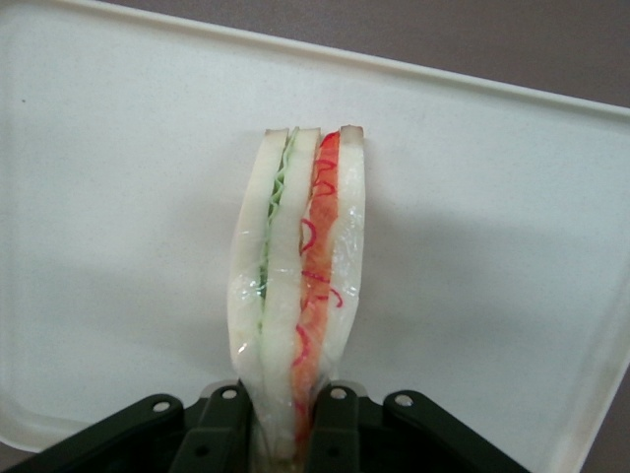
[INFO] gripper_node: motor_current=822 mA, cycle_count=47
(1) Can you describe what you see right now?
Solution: I see a wrapped sandwich with green and reddish-orange fillings between my black gripper fingers, above a white tray.
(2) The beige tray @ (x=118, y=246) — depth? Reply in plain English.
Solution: Close to 219 millimetres.
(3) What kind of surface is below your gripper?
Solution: There is a plain white tray with a raised rim, resting on a brownish-grey surface.
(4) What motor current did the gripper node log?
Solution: The logged motor current is 822 mA.
